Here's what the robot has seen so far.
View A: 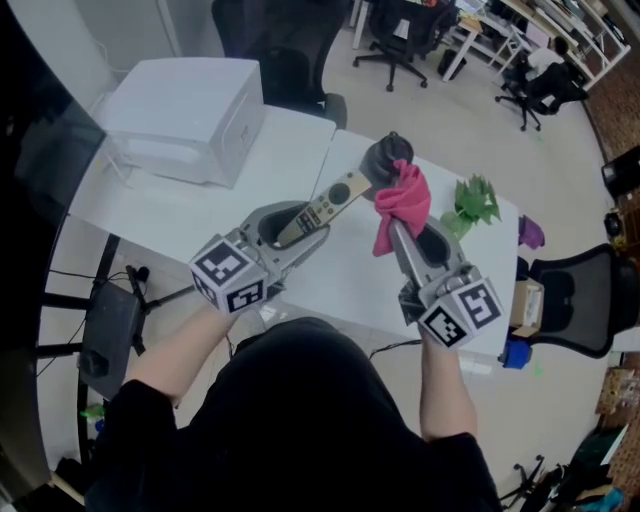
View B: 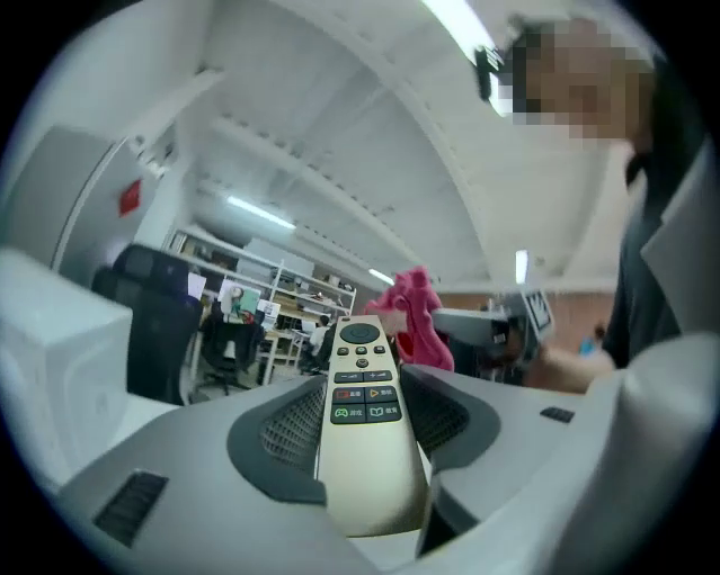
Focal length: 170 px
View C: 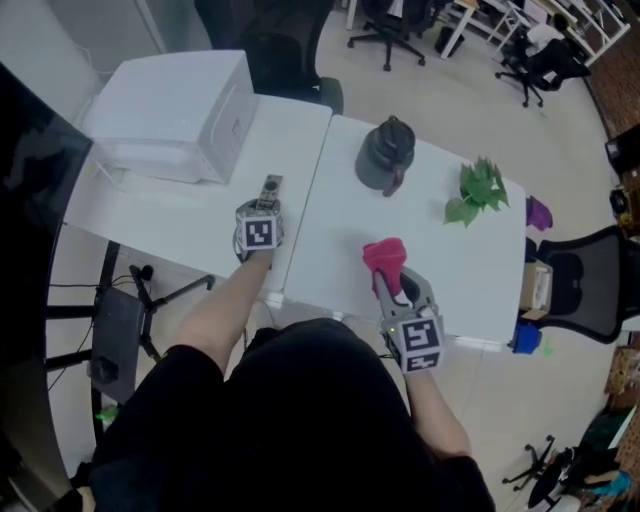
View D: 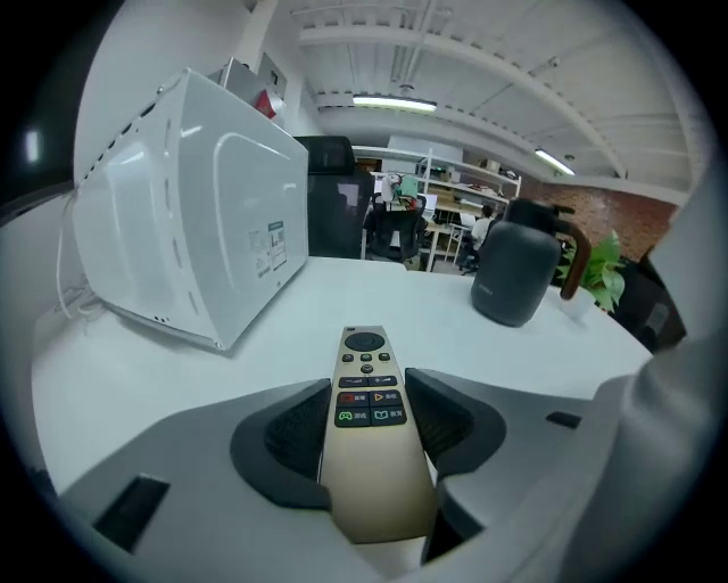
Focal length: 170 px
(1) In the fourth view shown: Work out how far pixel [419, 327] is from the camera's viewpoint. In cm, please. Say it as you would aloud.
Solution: twenty-three centimetres
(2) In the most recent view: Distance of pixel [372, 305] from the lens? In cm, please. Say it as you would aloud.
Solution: twenty-seven centimetres
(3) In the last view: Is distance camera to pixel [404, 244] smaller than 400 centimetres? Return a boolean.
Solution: true
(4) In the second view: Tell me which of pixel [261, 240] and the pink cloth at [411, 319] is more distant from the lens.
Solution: pixel [261, 240]
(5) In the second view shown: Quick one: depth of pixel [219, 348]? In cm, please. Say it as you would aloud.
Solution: one hundred thirty-one centimetres
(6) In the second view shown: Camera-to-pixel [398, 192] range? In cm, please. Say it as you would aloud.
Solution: two hundred twenty centimetres
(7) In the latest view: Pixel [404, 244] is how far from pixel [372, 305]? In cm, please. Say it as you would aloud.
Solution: one hundred fifty-seven centimetres
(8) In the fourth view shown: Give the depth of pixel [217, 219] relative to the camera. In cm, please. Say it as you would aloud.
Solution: twelve centimetres
